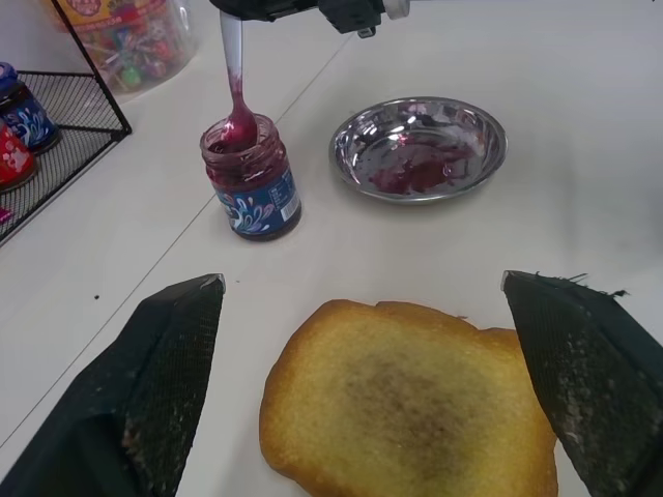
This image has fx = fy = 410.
is the point at (108,68) behind the point at (629,316) depth-wise
A: No B: Yes
B: Yes
Is the point at (155,227) more distant from the camera than 200 mm?
A: No B: Yes
B: Yes
Depth check: which is nearer the camera, the point at (286,257) or the point at (519,114)?
A: the point at (519,114) B: the point at (286,257)
B: the point at (286,257)
How far off is the point at (309,227) from whoever took this picture?
A: 115 mm B: 319 mm C: 161 mm D: 226 mm
B: 319 mm
Checking: how far is the point at (380,165) from my camera right now?
A: 149 mm B: 350 mm C: 228 mm D: 537 mm
B: 350 mm
